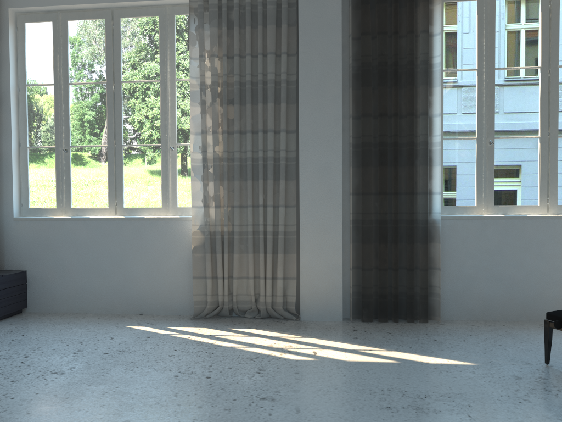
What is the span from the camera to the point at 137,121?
4.65 meters

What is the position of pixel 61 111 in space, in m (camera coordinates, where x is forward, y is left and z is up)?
(4.72, 2.13, 1.02)

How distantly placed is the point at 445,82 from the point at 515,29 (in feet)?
2.40

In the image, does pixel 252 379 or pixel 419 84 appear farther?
pixel 419 84

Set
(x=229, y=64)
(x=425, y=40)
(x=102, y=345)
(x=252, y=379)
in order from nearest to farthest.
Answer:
(x=252, y=379) → (x=102, y=345) → (x=425, y=40) → (x=229, y=64)

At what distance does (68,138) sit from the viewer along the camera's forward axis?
4.73 meters

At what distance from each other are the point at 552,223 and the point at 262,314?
8.64 ft

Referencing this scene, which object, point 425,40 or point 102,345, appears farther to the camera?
point 425,40

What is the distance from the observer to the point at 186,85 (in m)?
4.59

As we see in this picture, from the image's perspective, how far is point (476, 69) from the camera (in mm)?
4302

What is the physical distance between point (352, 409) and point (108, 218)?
3077 mm

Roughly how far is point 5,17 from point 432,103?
4.09m

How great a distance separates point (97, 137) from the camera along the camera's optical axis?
4.70m

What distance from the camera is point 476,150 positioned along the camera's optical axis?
4325 millimetres

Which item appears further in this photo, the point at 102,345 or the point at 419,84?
the point at 419,84

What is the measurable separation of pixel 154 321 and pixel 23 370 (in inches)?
53.1

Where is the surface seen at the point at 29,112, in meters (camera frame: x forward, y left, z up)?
(4.77, 2.46, 1.02)

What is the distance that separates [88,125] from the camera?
4710 millimetres

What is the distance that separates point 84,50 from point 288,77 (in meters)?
2.02

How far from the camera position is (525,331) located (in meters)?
3.90

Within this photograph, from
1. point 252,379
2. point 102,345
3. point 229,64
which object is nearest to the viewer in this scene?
point 252,379

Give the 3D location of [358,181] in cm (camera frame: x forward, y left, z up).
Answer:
(433, -69, 32)

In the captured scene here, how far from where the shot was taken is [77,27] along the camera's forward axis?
469cm
